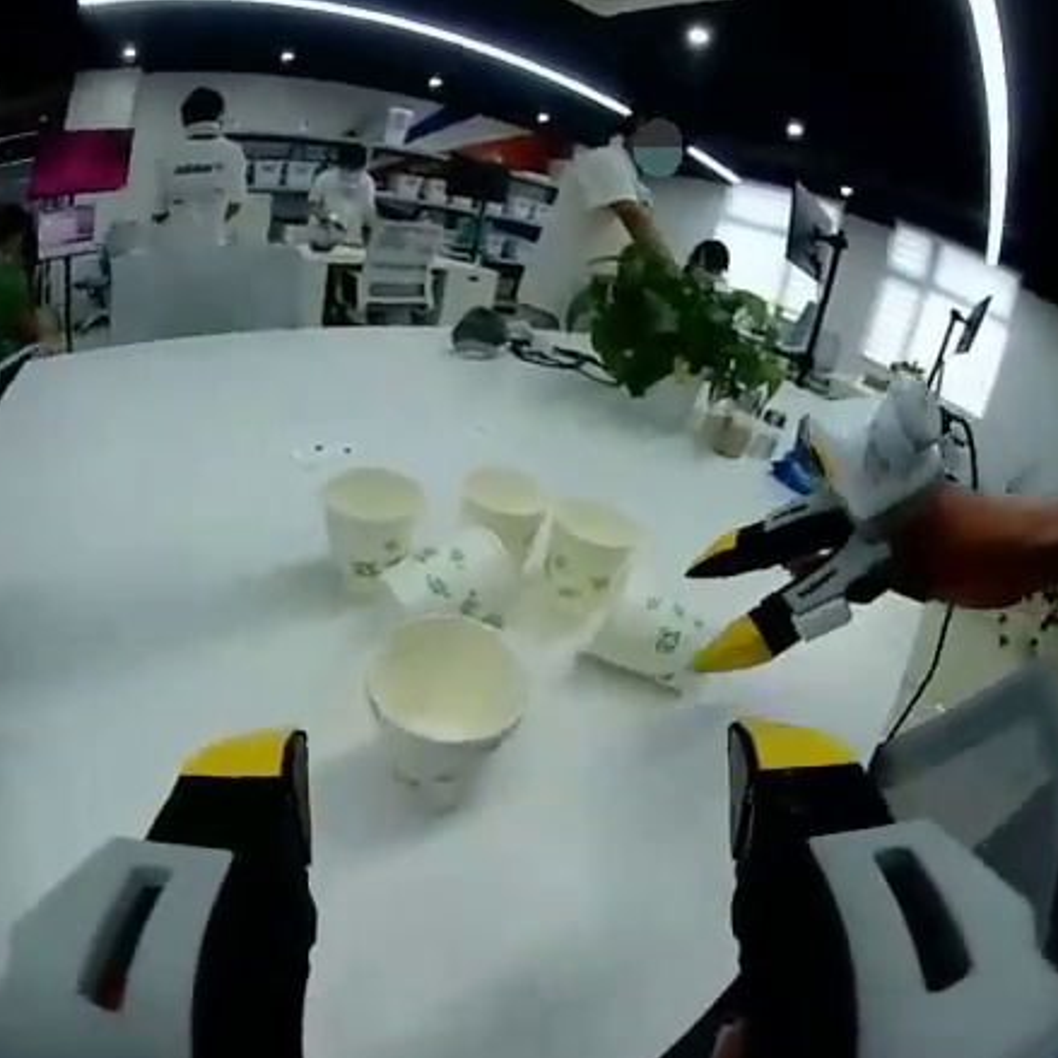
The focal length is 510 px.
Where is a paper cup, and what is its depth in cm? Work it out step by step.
Pixel: (374, 507)
Edge pixels: (328, 535), (416, 521)
Size in pixels = √((416 − 328)² + (535 − 521)²) = 89 px
Actual size ≈ 6.4 cm
Depth = focal length × actual size / size in pixels = 510 × 6.4 / 89 = 36.7 cm
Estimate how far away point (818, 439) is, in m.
0.244
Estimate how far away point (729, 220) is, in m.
5.027
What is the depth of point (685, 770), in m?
0.292
